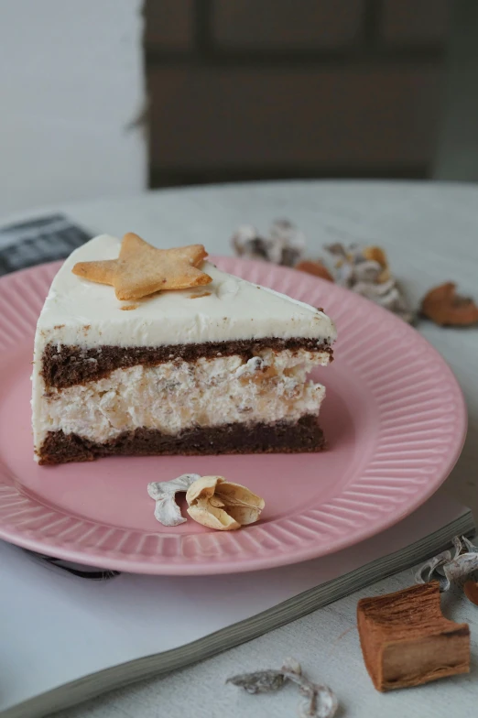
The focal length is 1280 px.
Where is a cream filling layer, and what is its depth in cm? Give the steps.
Position in the image: (187, 397)
Edge pixels: (38, 416), (321, 386)
Size in the image = √((321 - 38)² + (416 - 386)²) = 285 px
Physical size ≈ 10.5 cm
Distance = focal length × physical size / size in the image = 1280 × 10.5 / 285 = 47.2 cm
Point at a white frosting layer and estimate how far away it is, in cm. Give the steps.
Position in the image: (170, 311)
Edge pixels: (44, 306), (330, 320)
Size in the image = √((330 - 44)² + (320 - 306)²) = 286 px
Physical size ≈ 10.3 cm
Distance = focal length × physical size / size in the image = 1280 × 10.3 / 286 = 46.1 cm
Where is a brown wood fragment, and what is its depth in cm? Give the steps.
Position in the image: (410, 638)
Edge pixels: (357, 619), (469, 658)
Size in the image = √((469 - 357)² + (658 - 619)²) = 119 px
Physical size ≈ 3.5 cm
Distance = focal length × physical size / size in the image = 1280 × 3.5 / 119 = 37.6 cm
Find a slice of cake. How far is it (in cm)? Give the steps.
Position in the image: (172, 358)
Edge pixels: (35, 347), (326, 364)
Size in the image = √((326 - 35)² + (364 - 347)²) = 291 px
Physical size ≈ 10.7 cm
Distance = focal length × physical size / size in the image = 1280 × 10.7 / 291 = 47.1 cm
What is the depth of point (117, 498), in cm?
43.6
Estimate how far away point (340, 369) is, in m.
0.510
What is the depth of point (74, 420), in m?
0.468
